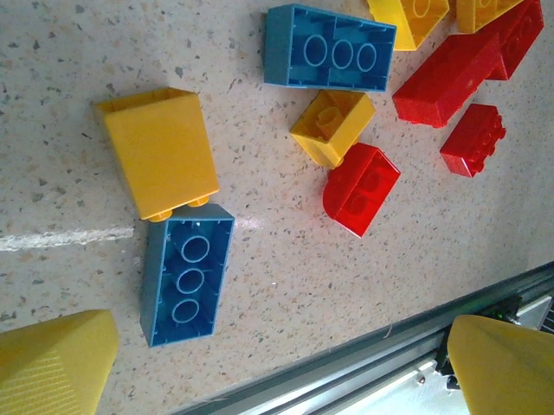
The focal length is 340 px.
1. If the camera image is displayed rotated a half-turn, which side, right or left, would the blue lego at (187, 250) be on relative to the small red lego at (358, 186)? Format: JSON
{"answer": "right"}
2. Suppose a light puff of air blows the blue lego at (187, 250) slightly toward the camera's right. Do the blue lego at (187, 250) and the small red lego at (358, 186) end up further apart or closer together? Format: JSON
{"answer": "closer together"}
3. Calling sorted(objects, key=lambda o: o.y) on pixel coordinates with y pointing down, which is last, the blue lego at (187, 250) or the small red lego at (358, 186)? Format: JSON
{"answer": "the blue lego"}
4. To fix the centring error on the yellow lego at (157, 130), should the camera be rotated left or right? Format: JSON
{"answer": "left"}
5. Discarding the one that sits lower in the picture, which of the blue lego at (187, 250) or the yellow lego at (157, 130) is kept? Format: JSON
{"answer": "the yellow lego"}
